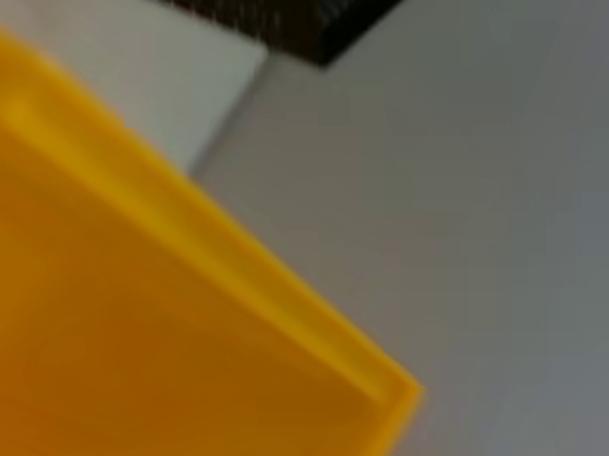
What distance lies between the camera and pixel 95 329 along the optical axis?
34.3 centimetres

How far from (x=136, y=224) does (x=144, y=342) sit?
139 mm

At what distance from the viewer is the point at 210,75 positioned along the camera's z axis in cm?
39.3

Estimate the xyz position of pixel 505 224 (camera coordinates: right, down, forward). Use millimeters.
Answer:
(61, -1, 366)

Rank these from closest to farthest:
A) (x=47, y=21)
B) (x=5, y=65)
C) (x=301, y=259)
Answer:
(x=5, y=65)
(x=47, y=21)
(x=301, y=259)

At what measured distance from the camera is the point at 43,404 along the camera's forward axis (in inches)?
13.34

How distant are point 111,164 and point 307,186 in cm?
21.2

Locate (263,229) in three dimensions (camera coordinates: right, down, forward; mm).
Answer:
(-13, 0, 393)

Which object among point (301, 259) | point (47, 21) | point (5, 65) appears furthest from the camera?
point (301, 259)

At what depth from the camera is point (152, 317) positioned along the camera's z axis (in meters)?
0.339

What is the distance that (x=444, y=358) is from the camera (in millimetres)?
356

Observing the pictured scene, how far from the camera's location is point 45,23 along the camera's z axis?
32.7 centimetres

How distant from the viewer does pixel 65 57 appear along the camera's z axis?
0.339m

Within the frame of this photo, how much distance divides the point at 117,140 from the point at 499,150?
0.215 meters

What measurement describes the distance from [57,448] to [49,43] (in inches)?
4.25

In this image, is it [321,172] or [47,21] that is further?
[321,172]

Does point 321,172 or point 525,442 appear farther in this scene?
point 321,172

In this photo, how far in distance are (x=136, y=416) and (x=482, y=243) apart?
0.115 m

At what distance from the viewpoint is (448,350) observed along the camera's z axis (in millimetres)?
356

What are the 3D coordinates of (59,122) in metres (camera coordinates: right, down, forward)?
(-0.034, -0.015, 0.173)

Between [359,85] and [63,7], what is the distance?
0.110 meters

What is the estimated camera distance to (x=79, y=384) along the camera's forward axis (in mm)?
338

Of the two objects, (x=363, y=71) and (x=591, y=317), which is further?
(x=363, y=71)
